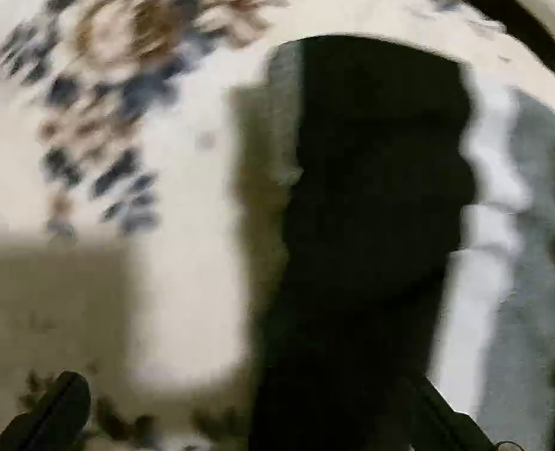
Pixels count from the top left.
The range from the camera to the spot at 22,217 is 163 millimeters.
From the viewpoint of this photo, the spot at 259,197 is 190 millimeters away.
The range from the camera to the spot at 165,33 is 203 millimeters.
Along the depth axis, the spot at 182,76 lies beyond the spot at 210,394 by 38 millimeters.
